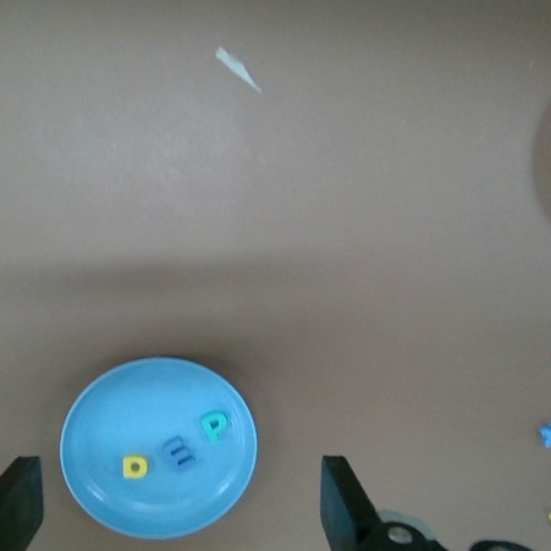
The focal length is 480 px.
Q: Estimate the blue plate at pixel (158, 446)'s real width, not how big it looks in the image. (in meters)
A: 0.197 m
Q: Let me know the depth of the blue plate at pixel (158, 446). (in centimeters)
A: 49.8 cm
